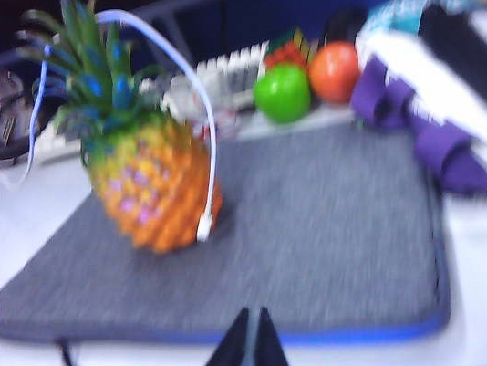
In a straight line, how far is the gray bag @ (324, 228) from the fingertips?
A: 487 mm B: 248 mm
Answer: B
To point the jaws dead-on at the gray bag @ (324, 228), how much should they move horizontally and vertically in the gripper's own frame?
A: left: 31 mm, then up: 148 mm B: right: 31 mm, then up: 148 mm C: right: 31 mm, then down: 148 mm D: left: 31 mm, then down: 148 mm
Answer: C
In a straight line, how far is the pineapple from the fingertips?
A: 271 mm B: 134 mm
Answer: A
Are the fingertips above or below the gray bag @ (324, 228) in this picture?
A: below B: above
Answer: A
